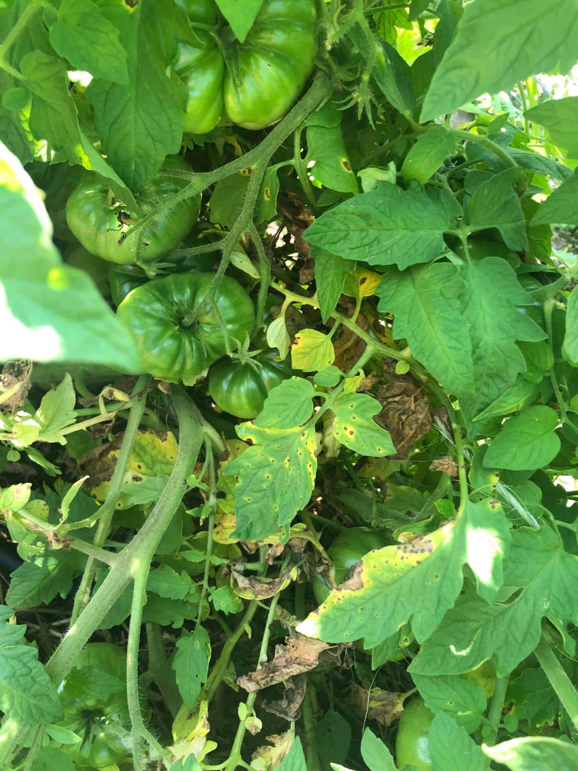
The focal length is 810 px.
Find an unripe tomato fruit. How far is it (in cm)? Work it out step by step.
Location: (348, 555)
Edge pixels: (314, 594), (371, 530)
Apparent size = √((371 - 314)² + (594 - 530)²) = 86 px
Real size ≈ 5.9 cm
Distance = focal length × real size / apparent size = 810 × 5.9 / 86 = 55.6 cm
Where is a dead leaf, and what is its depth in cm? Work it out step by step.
Location: (287, 662)
Edge pixels: (241, 687), (325, 642)
Apparent size = √((325 - 241)² + (687 - 642)²) = 95 px
Real size ≈ 6.1 cm
Distance = focal length × real size / apparent size = 810 × 6.1 / 95 = 52.0 cm
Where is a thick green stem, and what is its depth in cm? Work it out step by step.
Location: (137, 545)
Edge pixels: (58, 682), (196, 413)
Apparent size = √((196 - 58)² + (682 - 413)²) = 302 px
Real size ≈ 18.5 cm
Distance = focal length × real size / apparent size = 810 × 18.5 / 302 = 49.6 cm
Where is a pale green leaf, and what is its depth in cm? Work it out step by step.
Location: (387, 226)
Edge pixels: (304, 235), (459, 214)
Apparent size = √((459 - 304)² + (235 - 214)²) = 156 px
Real size ≈ 8.4 cm
Distance = focal length × real size / apparent size = 810 × 8.4 / 156 = 43.6 cm
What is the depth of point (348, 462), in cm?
60.2
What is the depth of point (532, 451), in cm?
44.7
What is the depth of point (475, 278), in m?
0.436
